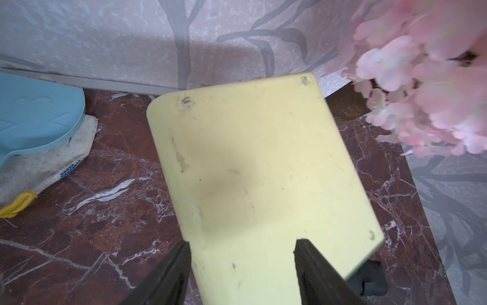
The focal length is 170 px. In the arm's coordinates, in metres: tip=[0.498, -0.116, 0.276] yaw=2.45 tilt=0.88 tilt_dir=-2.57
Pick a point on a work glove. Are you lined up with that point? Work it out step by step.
Work glove: at (47, 163)
Spot straight below the gripper: (226, 241)
Offset right in the image ≈ -0.242 m
Offset up in the image ≈ 0.093 m
Image right, in the arm's axes = (cos(yaw), sin(yaw)) = (cos(2.45), sin(2.45)) = (-0.770, 0.638)
Image up, in the arm's axes = (-sin(yaw), cos(yaw)) = (-0.638, -0.770)
Move = offset right × image right + offset up × image up = -0.242 × (-0.770, 0.638) + 0.093 × (-0.638, -0.770) = (0.127, -0.226) m
Goal = tip + move = (0.498, -0.116) + (0.127, -0.226) = (0.625, -0.342) m
Distance to move = √(0.127² + (-0.226)²) = 0.259 m
Lined up (within 0.02 m)? 0.259 ≥ 0.02, so no
